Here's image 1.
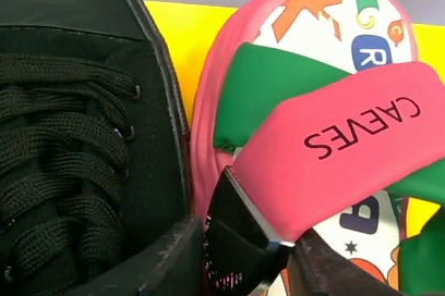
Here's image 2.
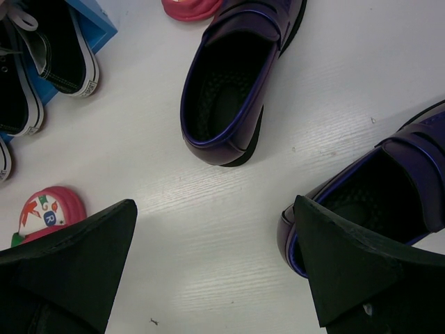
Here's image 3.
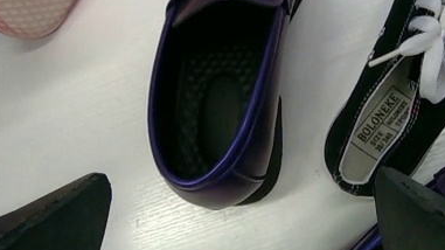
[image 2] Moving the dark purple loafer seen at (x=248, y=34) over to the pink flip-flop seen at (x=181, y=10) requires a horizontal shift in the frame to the left.
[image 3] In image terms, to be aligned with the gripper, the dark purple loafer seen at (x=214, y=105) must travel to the right.
